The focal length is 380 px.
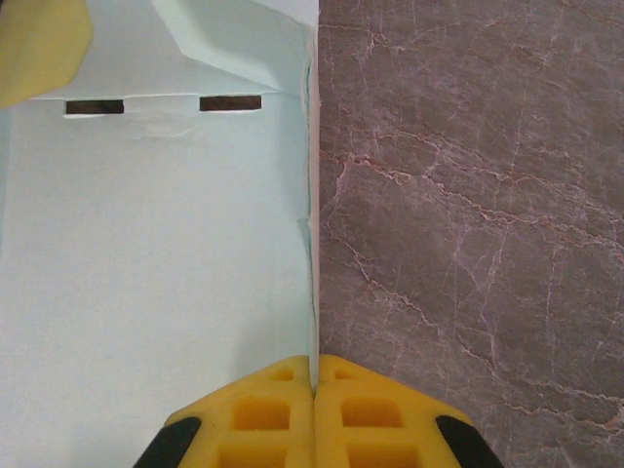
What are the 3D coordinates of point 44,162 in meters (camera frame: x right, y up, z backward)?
(-0.090, 0.023, -0.125)

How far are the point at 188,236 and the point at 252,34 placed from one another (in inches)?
2.70

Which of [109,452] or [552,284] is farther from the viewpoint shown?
[552,284]

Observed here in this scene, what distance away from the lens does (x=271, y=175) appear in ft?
0.416

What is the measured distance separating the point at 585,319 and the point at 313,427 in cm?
13.8

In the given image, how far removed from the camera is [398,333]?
0.461 ft

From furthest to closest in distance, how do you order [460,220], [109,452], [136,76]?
[460,220] > [136,76] > [109,452]

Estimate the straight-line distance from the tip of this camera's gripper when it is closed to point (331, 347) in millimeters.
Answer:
44

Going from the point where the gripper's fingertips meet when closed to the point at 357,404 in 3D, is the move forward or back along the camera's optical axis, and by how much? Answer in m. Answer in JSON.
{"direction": "back", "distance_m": 0.023}

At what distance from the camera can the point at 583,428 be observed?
0.138 m

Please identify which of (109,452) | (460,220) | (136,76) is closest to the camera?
(109,452)

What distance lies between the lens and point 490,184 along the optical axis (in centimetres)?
16.0

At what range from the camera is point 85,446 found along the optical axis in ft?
0.361

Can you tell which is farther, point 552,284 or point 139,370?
point 552,284

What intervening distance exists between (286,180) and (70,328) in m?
0.081

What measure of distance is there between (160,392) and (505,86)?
0.609 ft

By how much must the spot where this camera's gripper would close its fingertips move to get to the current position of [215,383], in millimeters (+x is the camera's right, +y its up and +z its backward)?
(-31, -11, -21)

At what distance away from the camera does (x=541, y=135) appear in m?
0.168

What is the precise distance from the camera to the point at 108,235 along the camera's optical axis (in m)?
0.122

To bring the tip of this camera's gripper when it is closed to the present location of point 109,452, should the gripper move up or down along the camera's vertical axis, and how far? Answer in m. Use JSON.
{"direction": "down", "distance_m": 0.030}

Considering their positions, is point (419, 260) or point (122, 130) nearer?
point (122, 130)

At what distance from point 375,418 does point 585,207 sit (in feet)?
0.474

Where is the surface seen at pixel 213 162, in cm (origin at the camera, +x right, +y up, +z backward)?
(-3.4, 2.3, -12.7)

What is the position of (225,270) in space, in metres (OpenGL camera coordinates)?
(-0.029, -0.013, -0.121)

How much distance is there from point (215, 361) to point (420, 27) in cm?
16.7

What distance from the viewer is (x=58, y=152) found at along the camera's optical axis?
0.126m

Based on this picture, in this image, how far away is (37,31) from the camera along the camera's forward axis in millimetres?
70
